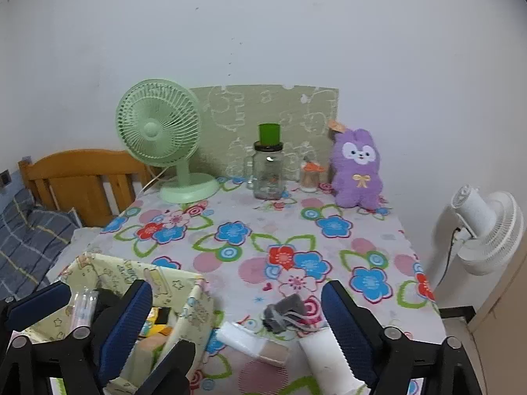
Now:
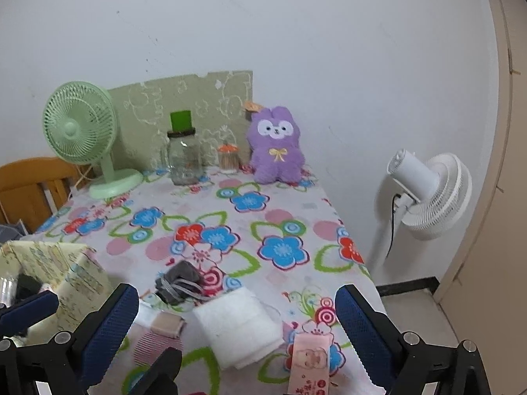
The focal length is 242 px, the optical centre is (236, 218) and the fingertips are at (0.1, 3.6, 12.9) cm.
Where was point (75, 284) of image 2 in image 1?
[192, 319]
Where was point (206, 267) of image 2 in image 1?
[304, 295]
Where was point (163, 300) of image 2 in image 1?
[268, 329]
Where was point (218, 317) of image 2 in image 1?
[326, 350]
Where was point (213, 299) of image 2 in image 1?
[318, 331]
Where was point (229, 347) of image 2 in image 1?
[335, 378]
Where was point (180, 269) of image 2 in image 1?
[292, 302]
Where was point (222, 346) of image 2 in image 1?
[328, 377]
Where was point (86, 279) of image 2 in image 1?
[199, 311]
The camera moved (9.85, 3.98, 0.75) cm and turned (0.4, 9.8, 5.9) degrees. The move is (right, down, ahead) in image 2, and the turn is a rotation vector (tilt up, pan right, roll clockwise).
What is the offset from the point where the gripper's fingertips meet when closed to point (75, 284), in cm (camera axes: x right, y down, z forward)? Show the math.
In image 1: (192, 319)
Lens distortion: too large to triangulate
Estimated depth ≈ 20.8 cm
Right of the camera ≈ -16.9 cm
Down from the camera ≈ 7.0 cm
Offset = (right, down, depth) - fingertips = (-16.9, 7.0, 20.8) - (0.1, 3.6, 12.9) = (-17.0, 3.4, 7.9) cm
Between the fingers? no
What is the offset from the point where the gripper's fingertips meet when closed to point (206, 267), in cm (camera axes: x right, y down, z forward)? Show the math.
In image 1: (304, 295)
Lens distortion: too large to triangulate
Estimated depth ≈ 35.1 cm
Right of the camera ≈ -4.4 cm
Down from the camera ≈ 7.3 cm
Offset = (right, down, depth) - fingertips = (-4.4, 7.3, 35.1) - (0.1, 3.6, 12.9) = (-4.5, 3.7, 22.2) cm
Between the fingers? no
